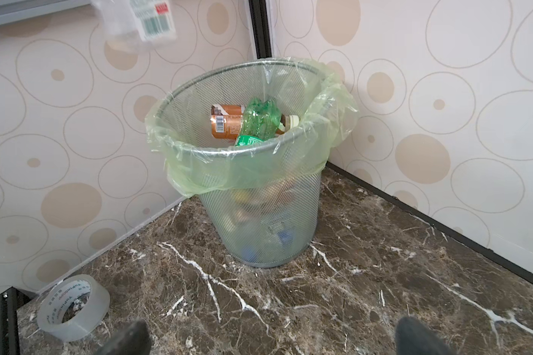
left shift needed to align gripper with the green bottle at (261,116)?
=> Yes.
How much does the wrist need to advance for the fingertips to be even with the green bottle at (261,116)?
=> 38.5 cm.
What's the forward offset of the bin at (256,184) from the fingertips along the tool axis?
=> 23.5 cm.
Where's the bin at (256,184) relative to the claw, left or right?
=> Left.
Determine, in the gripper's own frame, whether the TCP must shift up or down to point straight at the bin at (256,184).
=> Down.
